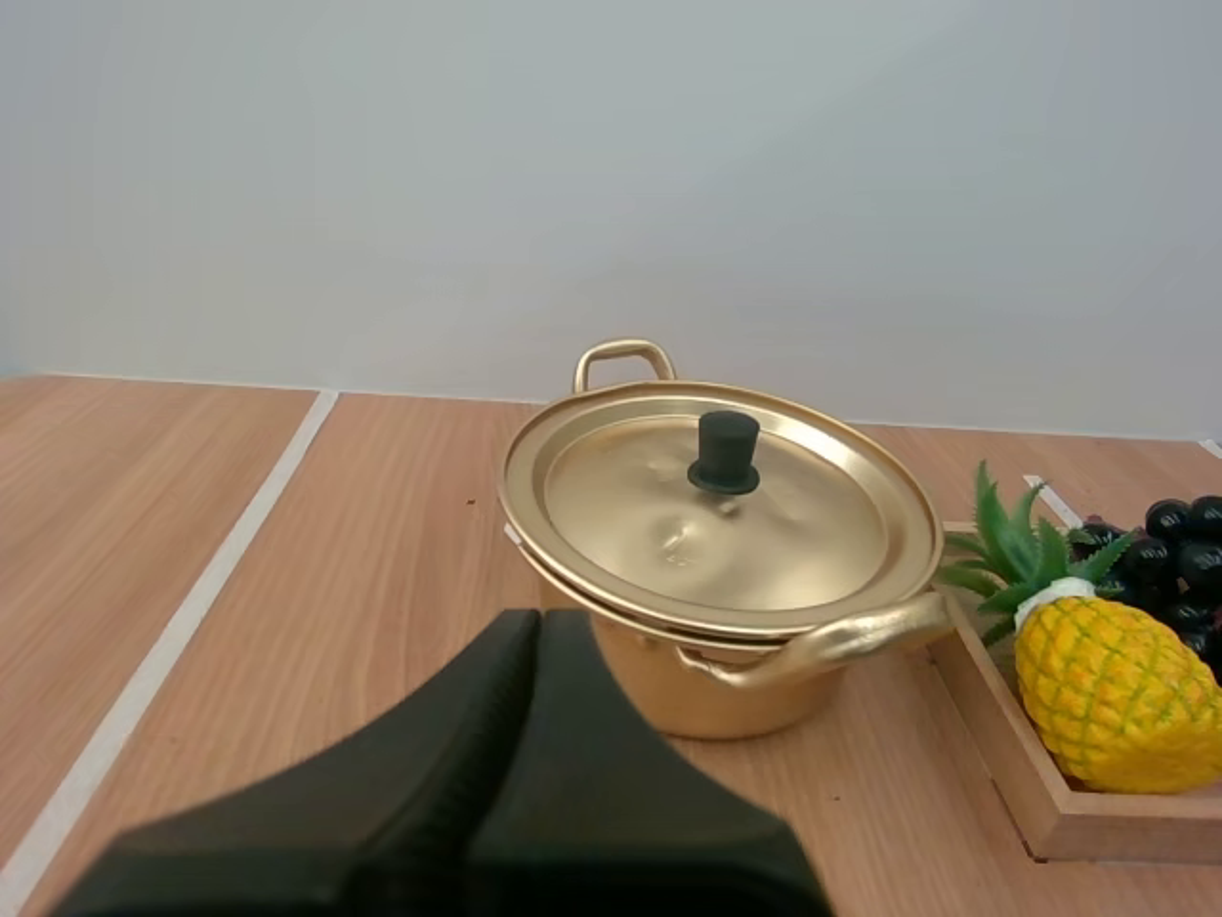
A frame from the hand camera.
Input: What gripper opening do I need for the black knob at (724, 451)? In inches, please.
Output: Close to 0.8 inches.
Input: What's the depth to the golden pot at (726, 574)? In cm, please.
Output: 24.7 centimetres.
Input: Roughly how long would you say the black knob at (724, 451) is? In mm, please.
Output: 33 millimetres.
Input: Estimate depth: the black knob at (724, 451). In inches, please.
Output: That's 10.9 inches.
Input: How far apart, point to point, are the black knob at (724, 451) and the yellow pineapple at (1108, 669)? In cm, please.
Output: Estimated: 14.5 centimetres.
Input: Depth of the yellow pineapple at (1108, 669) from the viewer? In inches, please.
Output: The camera is 9.4 inches from the yellow pineapple at (1108, 669).
